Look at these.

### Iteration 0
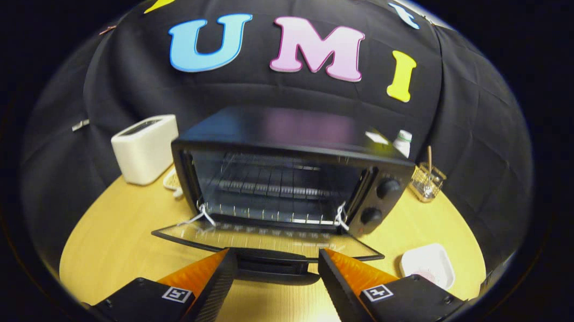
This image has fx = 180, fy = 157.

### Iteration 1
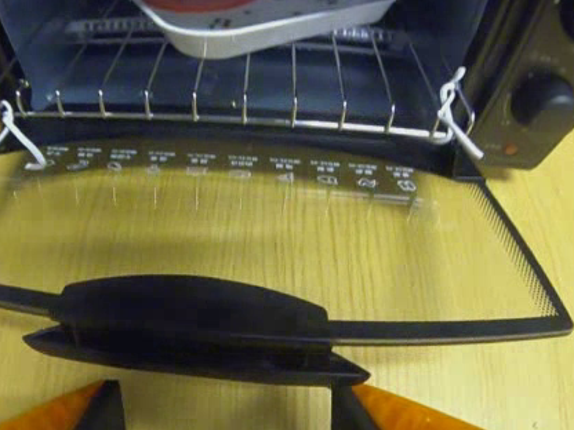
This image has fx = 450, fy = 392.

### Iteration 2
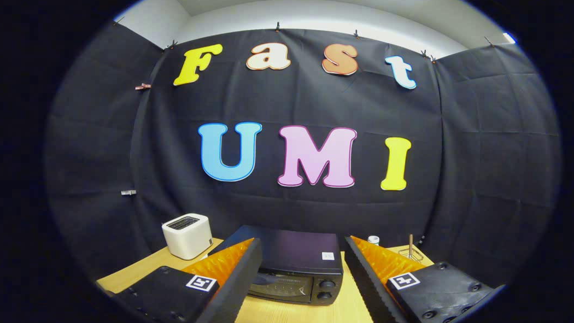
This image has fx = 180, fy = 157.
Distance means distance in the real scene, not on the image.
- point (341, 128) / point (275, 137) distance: 34 cm
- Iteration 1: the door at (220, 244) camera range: 22 cm
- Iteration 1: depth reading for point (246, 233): 23 cm
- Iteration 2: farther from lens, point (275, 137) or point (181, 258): Point (275, 137)
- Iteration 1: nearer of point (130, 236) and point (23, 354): Point (23, 354)
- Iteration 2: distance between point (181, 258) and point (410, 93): 157 cm
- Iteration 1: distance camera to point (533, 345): 21 cm
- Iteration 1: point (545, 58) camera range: 18 cm
